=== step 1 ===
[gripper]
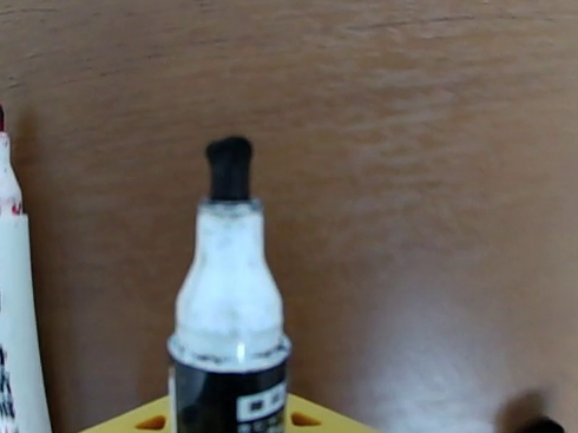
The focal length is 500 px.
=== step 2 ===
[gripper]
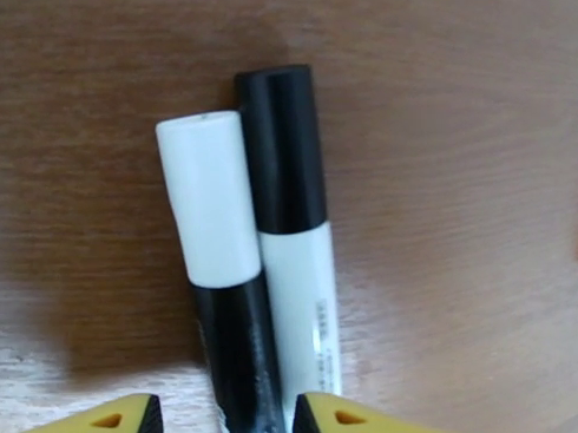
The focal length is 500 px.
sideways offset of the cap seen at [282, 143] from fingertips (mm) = 6 to the right
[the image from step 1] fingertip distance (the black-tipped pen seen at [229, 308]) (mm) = 50
